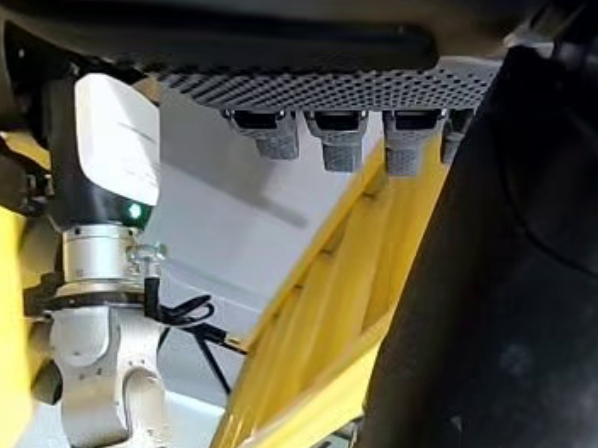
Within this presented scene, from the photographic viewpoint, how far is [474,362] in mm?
65

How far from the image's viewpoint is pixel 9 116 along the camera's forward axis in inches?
14.71

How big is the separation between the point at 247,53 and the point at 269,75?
0.01 metres

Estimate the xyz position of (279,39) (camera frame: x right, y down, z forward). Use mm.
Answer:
(-2, -20, 57)

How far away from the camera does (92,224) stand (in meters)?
0.38

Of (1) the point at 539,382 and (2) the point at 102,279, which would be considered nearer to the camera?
(1) the point at 539,382

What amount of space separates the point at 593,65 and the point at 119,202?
1.186 ft

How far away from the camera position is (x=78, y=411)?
0.39 metres

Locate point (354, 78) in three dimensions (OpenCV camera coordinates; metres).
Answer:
(0.009, -0.023, 0.079)

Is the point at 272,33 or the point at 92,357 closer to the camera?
the point at 272,33

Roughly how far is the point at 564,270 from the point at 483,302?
0.01 metres

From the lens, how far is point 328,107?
93 mm

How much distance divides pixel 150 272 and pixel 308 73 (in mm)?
350

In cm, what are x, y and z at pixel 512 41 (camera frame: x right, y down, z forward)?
(2.5, -2.1, 5.6)

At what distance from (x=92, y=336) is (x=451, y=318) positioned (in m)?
0.36

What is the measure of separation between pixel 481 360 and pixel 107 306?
35.4 cm

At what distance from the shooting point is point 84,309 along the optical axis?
0.38 m

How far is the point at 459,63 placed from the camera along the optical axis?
7.3cm

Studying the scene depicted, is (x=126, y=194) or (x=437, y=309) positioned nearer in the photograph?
(x=437, y=309)

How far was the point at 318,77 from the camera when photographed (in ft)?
0.26

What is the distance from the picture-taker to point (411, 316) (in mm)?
75
